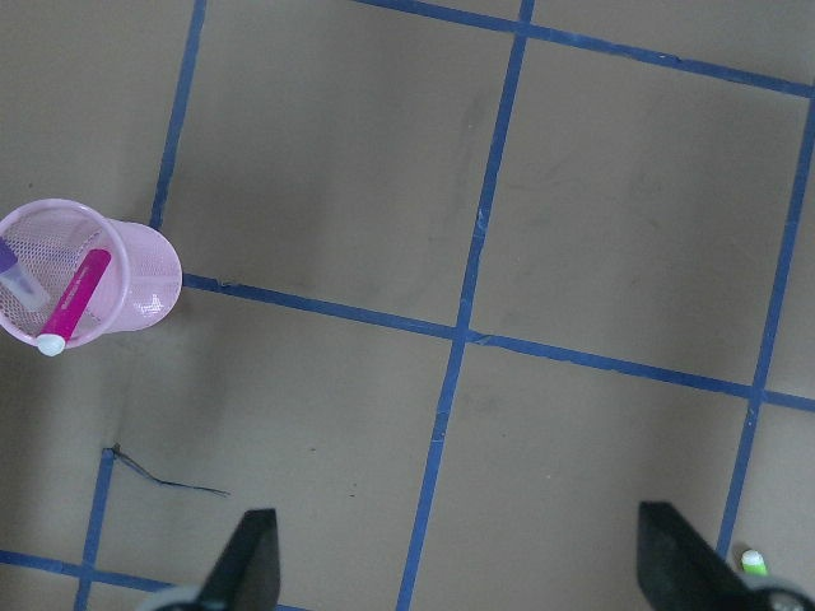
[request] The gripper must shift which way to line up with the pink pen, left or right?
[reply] left
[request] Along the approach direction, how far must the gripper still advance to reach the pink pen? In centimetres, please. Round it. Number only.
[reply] 19
